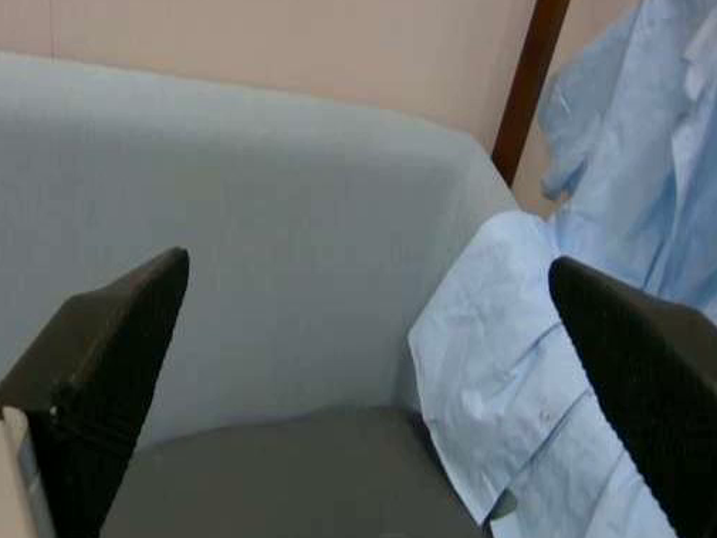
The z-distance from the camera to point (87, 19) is 50.5 centimetres.
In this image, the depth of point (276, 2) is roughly 61.1 centimetres.
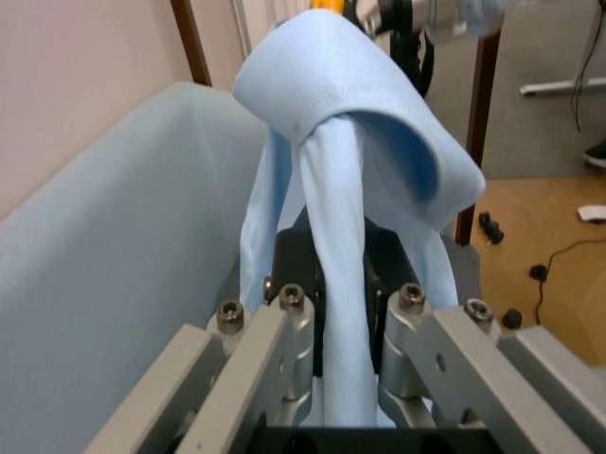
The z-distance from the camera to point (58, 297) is 43.8 centimetres.
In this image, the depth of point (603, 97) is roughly 159.4 centimetres.
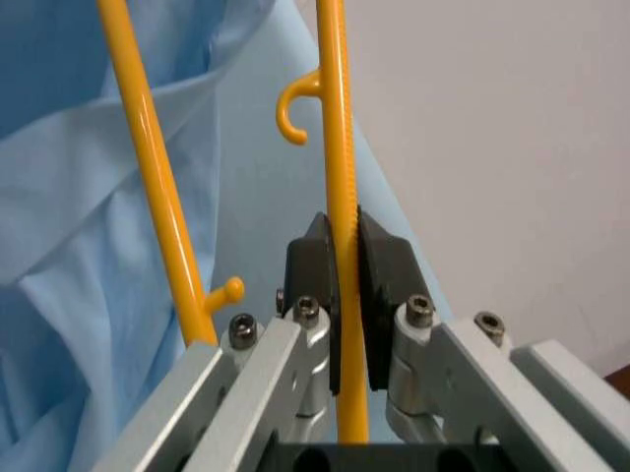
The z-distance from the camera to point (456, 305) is 56.8 centimetres.
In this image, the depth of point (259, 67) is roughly 51.7 centimetres.
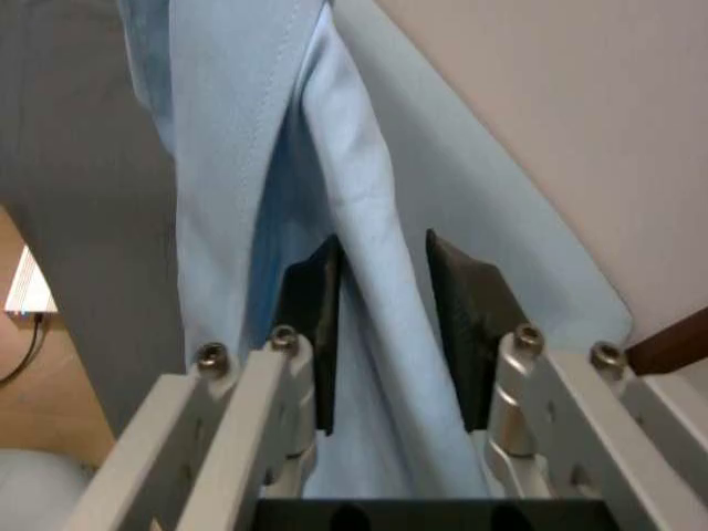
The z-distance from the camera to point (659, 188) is 55.6 centimetres.
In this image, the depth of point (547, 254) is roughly 65.7 centimetres.
